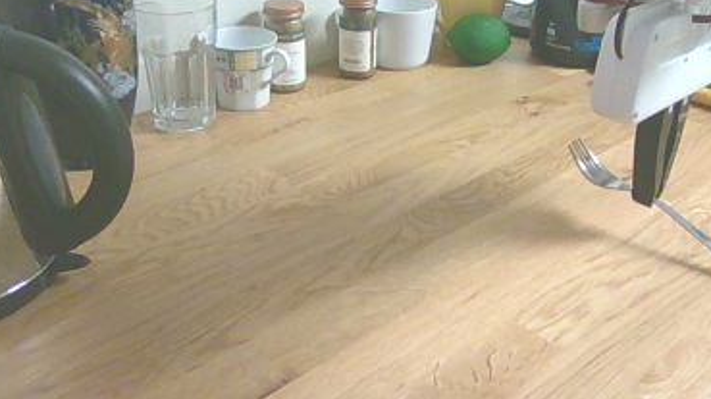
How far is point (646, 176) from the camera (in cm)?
62.9
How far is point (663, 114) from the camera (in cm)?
59.1
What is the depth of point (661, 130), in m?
0.599
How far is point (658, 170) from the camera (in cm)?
61.8
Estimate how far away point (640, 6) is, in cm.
51.7
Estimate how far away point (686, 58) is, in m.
0.568
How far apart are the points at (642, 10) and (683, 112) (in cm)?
13.3
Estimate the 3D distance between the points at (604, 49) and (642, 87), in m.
0.038
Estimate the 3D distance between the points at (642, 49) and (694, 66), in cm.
9.7
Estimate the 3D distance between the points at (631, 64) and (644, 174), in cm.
14.7
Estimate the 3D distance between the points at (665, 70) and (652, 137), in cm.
8.1
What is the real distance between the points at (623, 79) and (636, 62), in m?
0.016
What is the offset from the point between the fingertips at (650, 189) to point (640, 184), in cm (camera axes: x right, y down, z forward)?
-1.0, -0.5, -0.5
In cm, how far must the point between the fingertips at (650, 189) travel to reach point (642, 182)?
1.4
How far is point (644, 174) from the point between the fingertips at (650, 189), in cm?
2.1
